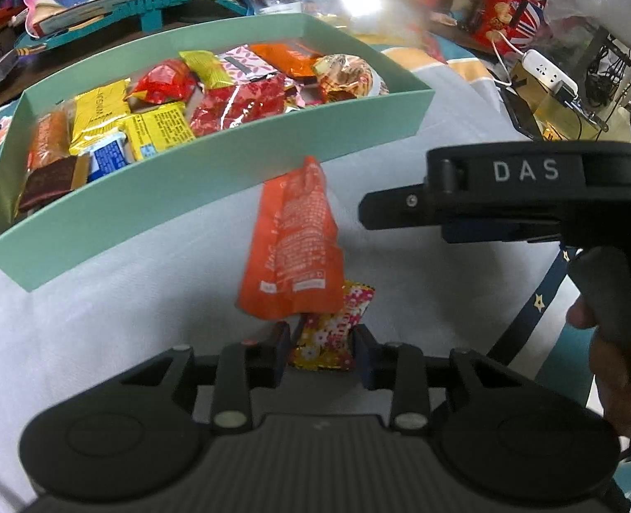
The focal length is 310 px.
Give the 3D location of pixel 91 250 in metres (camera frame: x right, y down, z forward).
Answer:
(-0.151, -0.004, 0.168)

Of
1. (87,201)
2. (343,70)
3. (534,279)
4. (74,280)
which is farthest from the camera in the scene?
(343,70)

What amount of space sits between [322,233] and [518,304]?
16.8 cm

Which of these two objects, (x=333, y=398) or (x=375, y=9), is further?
(x=375, y=9)

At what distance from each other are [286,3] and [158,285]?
0.438m

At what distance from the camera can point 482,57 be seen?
2.057 feet

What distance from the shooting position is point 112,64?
9.58 inches

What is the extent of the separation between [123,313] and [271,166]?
0.143 meters

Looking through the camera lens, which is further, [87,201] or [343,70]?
[343,70]

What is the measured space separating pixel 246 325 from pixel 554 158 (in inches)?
6.53

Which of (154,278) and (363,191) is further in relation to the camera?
(363,191)

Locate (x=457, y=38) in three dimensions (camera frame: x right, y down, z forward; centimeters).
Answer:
(37.0, -57.3, 59.7)

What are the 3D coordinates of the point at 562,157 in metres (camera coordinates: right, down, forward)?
(0.076, -0.030, 0.069)

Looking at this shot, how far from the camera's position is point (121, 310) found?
16.0cm

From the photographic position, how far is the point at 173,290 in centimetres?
17.3

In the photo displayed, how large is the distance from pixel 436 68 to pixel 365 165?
0.293m

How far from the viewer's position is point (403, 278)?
0.202 m

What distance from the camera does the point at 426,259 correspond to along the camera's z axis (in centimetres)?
21.3

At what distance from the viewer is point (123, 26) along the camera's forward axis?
0.351m

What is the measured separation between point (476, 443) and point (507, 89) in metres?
0.759

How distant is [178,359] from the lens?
0.086m

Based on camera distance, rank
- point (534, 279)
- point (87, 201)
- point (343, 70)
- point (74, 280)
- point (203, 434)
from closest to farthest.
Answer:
point (203, 434) < point (87, 201) < point (74, 280) < point (534, 279) < point (343, 70)

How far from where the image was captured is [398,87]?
0.279 m
